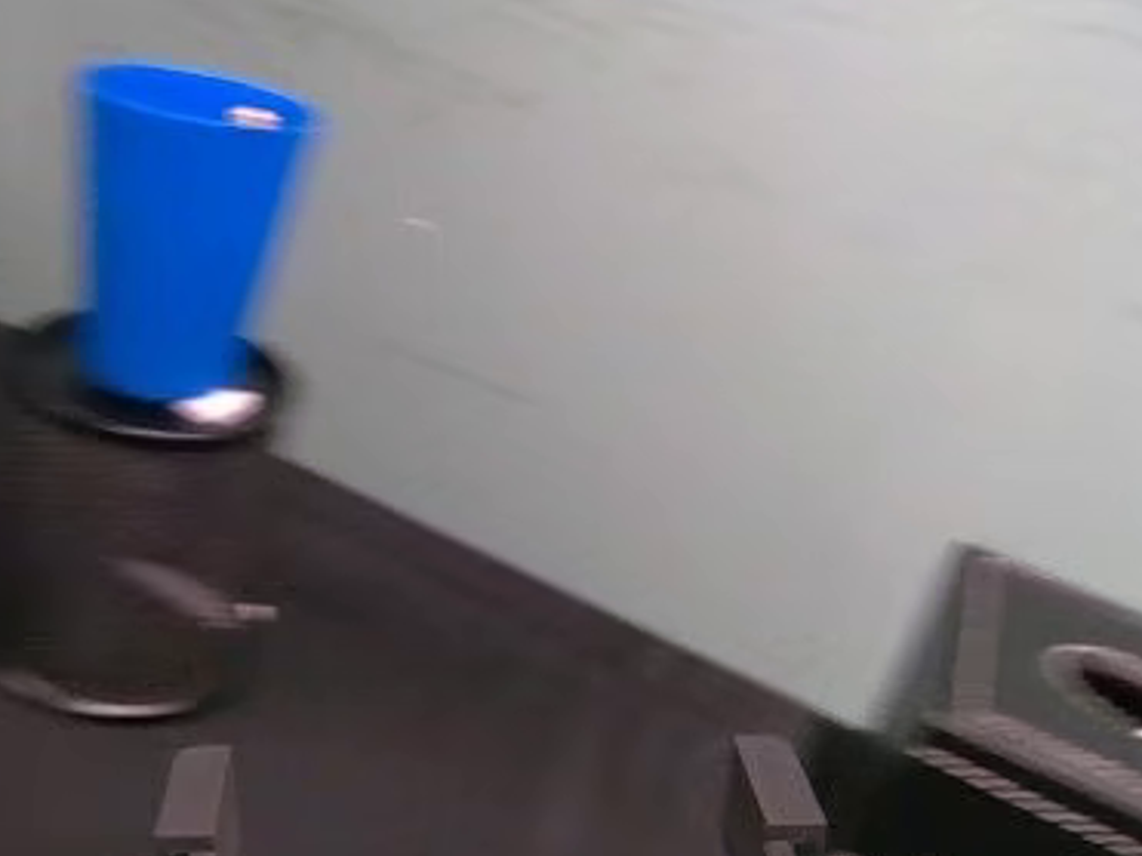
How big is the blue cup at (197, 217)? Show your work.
Real size ≈ 9.3 cm
Opposite edges: (197, 72), (197, 395)
Size in the image = 395 − 72 = 323 px
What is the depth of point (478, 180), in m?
0.786
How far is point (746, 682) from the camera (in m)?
0.457
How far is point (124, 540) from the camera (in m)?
0.331
